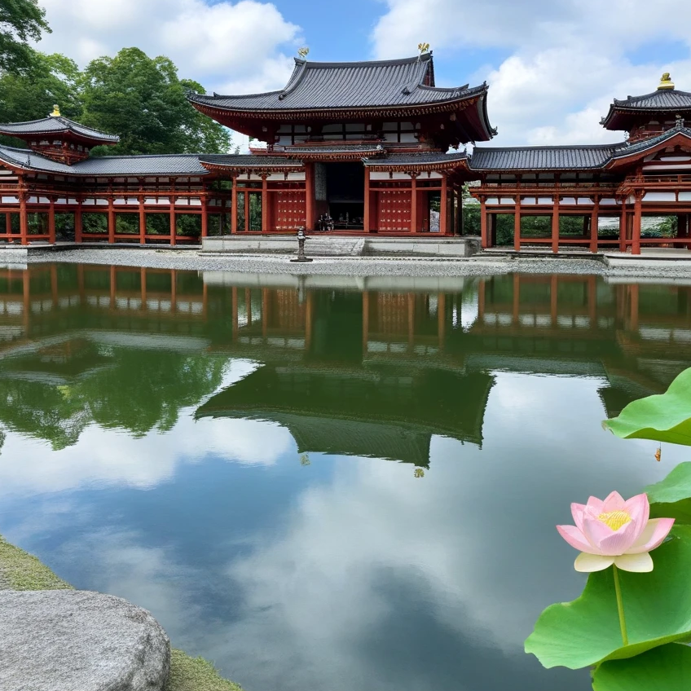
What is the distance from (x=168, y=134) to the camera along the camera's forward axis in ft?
141

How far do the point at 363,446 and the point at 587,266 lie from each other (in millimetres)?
19212

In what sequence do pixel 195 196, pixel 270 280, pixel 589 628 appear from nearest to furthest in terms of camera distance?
pixel 589 628 < pixel 270 280 < pixel 195 196

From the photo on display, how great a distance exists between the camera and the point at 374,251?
2570cm

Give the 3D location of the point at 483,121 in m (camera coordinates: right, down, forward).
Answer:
(5.99, -9.71, 30.79)

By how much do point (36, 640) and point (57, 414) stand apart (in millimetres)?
4667

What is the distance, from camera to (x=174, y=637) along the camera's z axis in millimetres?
3165

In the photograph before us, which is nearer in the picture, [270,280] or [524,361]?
[524,361]

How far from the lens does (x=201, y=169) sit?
3019 cm

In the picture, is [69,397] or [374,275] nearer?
[69,397]

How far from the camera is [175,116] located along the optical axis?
42.5m

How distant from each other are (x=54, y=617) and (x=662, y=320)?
11.8 meters

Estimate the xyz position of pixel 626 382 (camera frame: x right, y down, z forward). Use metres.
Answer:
(3.11, 0.41, 7.85)

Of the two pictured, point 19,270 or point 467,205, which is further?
point 467,205

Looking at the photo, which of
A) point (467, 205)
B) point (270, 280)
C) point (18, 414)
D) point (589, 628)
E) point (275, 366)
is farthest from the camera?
point (467, 205)

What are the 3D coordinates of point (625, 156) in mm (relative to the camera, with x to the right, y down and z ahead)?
(8878, -5984, 22495)

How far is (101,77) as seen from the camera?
1737 inches

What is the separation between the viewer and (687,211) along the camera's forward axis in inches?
890

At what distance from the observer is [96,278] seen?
20.8 meters

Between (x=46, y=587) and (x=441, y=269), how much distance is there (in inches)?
767

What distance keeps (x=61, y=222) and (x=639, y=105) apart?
28478 millimetres

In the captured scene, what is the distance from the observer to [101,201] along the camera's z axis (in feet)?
106

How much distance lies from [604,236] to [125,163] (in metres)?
22.3
